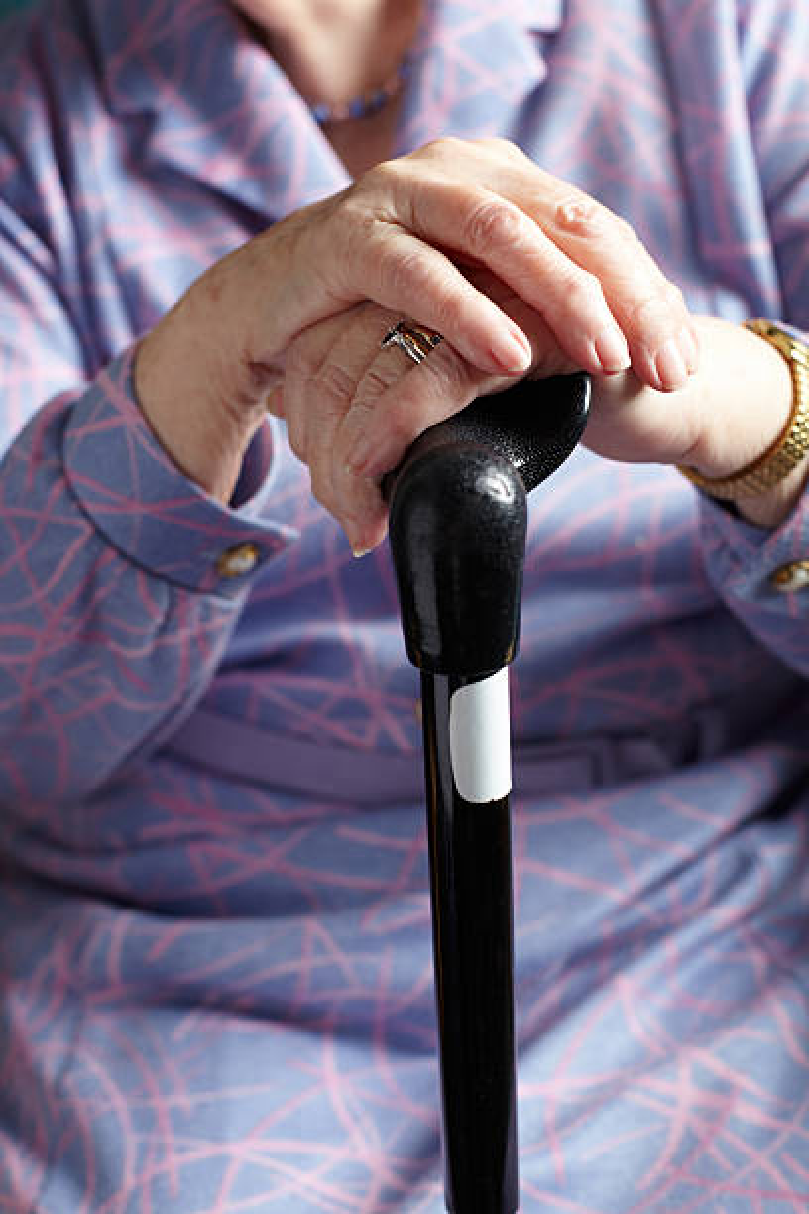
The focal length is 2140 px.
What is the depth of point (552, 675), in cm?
79.1
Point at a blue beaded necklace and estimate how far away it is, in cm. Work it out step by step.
Location: (363, 100)
Endpoints: (316, 121), (409, 74)
Size in pixels = √((409 − 316)² + (121 − 74)²) = 104 px
Actual size ≈ 4.1 cm
Depth = focal length × actual size ÷ size in pixels = 2140 × 4.1 ÷ 104 = 84.4 cm
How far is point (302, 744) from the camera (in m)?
0.790
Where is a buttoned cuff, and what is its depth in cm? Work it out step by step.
Location: (165, 494)
Endpoints: (70, 413), (256, 572)
Size in pixels = √((256 − 70)² + (572 − 413)²) = 245 px
Actual size ≈ 8.0 cm
Depth = focal length × actual size ÷ size in pixels = 2140 × 8.0 ÷ 245 = 69.9 cm
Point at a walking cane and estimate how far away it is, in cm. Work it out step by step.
Location: (474, 738)
Endpoints: (468, 1209), (480, 399)
Size in pixels = √((480 − 468)² + (1209 − 399)²) = 810 px
Actual size ≈ 19.9 cm
Depth = focal length × actual size ÷ size in pixels = 2140 × 19.9 ÷ 810 = 52.6 cm
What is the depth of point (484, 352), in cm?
56.8
